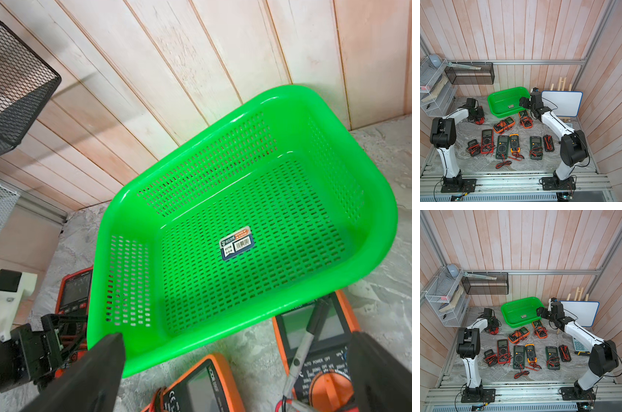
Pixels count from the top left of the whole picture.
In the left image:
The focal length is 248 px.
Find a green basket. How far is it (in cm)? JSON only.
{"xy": [388, 219], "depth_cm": 21.1}
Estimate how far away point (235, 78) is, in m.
0.356
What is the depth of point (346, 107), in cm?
36.6
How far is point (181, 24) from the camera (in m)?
0.308
